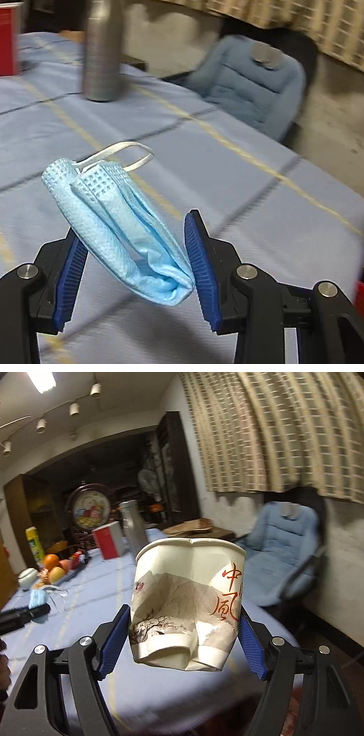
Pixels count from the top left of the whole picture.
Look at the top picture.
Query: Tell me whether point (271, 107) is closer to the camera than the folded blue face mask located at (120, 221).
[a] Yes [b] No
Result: b
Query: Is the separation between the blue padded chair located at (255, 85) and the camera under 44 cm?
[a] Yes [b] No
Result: b
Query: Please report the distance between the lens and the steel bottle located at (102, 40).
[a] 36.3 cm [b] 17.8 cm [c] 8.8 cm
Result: a
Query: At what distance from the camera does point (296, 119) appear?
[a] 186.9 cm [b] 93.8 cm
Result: b
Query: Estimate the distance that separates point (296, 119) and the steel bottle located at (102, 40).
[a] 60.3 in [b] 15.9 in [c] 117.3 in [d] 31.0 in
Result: d
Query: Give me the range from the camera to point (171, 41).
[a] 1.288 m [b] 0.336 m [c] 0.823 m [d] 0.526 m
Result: a
